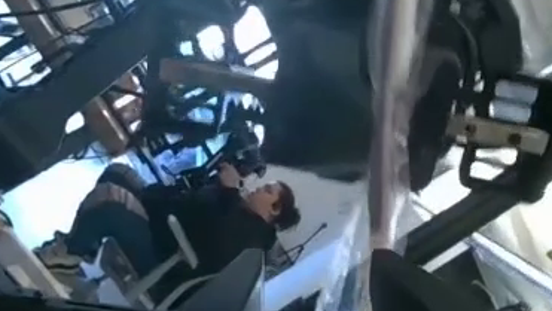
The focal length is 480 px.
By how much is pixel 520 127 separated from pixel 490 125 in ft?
0.05

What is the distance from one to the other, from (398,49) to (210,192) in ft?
7.16

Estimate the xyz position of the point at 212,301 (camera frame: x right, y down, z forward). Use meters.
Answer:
(-0.010, 0.023, 0.076)

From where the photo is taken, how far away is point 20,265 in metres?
0.49

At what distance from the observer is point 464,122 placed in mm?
212

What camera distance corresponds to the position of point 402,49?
0.12 metres

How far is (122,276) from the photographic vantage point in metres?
2.15

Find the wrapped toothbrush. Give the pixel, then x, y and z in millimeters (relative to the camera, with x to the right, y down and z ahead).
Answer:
[390, 130], at (30, -6, 125)

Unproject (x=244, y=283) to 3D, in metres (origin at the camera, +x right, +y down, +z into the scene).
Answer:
(-0.005, 0.022, 0.084)

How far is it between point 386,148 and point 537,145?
0.382 feet

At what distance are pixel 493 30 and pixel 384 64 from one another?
0.600 ft

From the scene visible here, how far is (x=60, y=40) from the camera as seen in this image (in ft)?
5.37

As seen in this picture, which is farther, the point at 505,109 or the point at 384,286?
the point at 505,109

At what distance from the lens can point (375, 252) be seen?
104 mm

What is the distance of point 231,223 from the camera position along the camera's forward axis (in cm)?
227.4

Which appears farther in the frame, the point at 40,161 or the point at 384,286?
the point at 40,161

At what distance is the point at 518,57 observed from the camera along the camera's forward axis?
271 millimetres

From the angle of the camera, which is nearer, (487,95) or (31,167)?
(487,95)
